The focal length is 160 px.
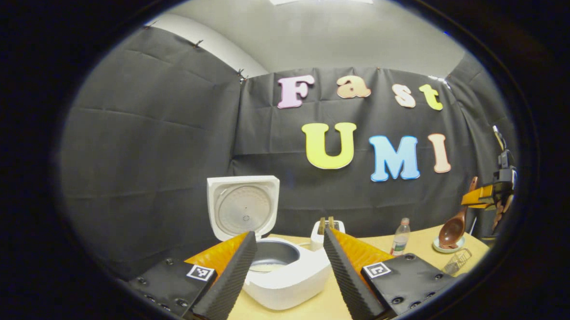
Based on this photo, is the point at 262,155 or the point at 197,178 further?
the point at 262,155

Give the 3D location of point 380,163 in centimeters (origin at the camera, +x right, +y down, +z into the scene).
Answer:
(61.1, 1.8, 85.0)

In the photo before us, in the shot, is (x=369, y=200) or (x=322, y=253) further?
(x=369, y=200)

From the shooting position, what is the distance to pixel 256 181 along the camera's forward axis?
1.620 ft

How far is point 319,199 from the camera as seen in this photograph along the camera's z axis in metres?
0.919

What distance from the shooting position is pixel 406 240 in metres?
0.394

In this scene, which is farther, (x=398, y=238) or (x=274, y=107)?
(x=274, y=107)

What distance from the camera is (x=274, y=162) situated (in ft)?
3.427

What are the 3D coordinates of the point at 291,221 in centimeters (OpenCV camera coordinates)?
(4.5, 46.0, 94.2)

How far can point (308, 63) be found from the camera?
2.526m

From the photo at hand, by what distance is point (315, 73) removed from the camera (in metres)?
1.123

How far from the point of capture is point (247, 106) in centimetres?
123.3

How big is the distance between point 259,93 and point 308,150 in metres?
0.746

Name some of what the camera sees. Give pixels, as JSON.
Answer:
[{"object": "wooden table", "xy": [314, 312]}]

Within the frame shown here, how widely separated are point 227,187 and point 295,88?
41.76 inches

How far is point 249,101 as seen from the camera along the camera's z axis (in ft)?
4.072

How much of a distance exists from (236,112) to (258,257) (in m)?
1.217

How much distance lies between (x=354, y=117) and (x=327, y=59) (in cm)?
229.8
